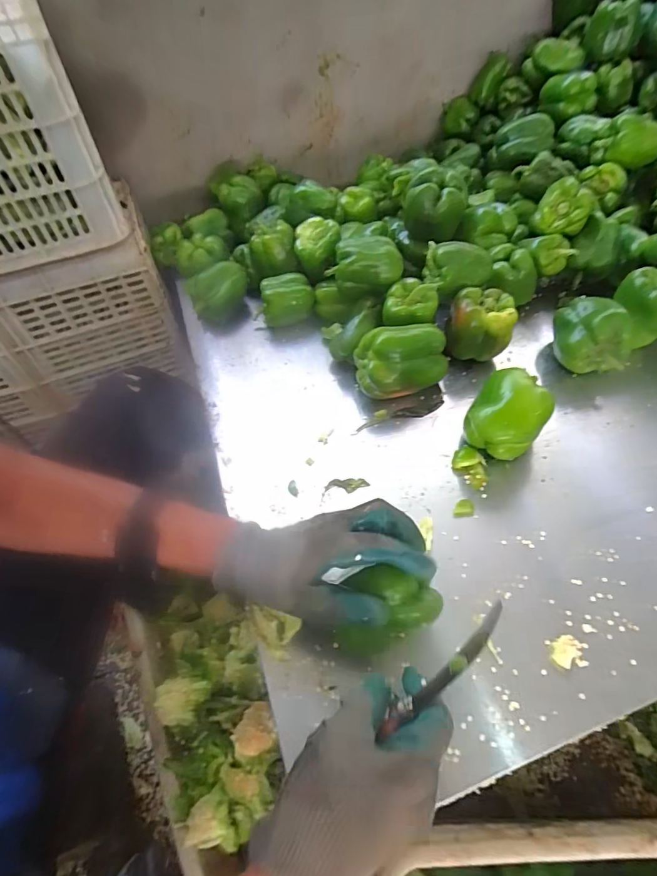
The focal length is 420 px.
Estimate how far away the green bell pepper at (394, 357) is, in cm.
59.5
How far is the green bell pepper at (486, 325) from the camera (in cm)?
63.0
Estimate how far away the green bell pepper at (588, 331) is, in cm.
62.0
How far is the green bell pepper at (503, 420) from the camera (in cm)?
53.5
